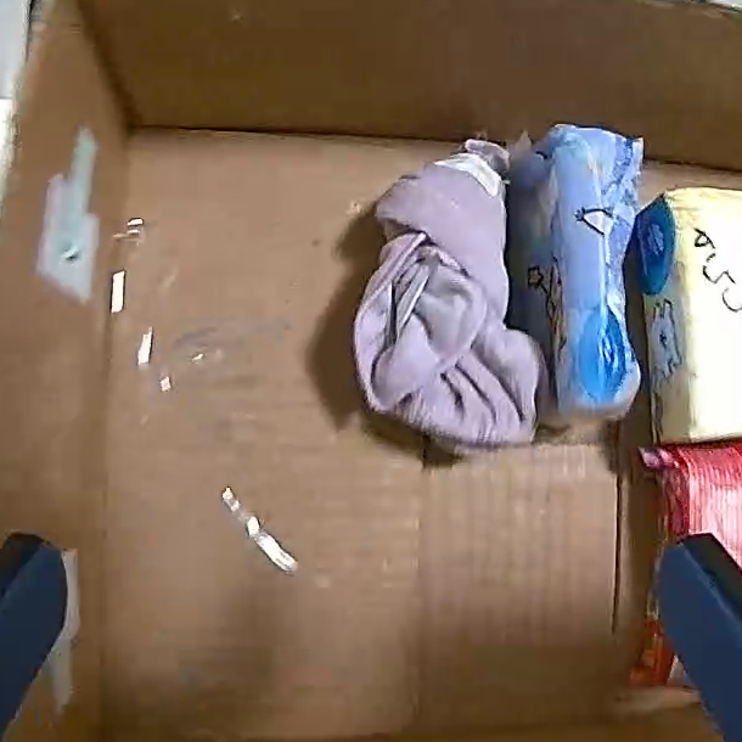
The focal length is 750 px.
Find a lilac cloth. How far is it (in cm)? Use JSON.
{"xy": [438, 312], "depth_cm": 24.9}
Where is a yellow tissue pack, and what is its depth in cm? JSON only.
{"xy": [735, 312], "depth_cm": 25.0}
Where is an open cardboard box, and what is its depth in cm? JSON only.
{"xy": [62, 372], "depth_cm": 22.8}
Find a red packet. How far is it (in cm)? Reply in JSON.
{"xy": [735, 520], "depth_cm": 24.8}
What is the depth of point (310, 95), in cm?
27.2
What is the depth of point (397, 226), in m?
0.257
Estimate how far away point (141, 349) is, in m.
0.280
